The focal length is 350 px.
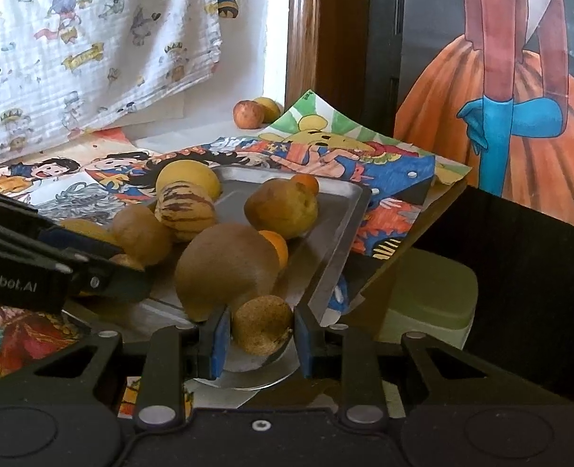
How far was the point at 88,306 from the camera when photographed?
0.663ft

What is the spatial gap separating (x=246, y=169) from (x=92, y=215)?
0.197 metres

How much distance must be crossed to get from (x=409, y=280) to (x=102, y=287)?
2.182ft

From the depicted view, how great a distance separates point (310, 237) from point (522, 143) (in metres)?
0.634

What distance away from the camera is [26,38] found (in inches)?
13.51

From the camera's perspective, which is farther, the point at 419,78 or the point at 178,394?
the point at 419,78

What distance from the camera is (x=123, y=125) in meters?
0.556

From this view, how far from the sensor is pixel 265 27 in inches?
27.99

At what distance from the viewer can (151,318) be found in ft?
0.677

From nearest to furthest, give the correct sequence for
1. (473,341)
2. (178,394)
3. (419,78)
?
1. (178,394)
2. (419,78)
3. (473,341)

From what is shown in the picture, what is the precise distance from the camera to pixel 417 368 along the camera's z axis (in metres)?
0.073

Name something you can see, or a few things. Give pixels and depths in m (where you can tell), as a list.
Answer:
- metal tray (345, 209)
- speckled fruit (263, 324): 0.135 m

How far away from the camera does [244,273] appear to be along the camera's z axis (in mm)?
194

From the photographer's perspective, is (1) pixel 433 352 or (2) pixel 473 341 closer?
(1) pixel 433 352

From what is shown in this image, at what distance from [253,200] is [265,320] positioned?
170 mm

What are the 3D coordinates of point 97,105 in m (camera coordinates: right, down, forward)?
(-0.302, -0.207, 0.485)

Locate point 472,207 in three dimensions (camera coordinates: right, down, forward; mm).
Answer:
(450, -61, 772)

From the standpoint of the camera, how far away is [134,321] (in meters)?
0.200
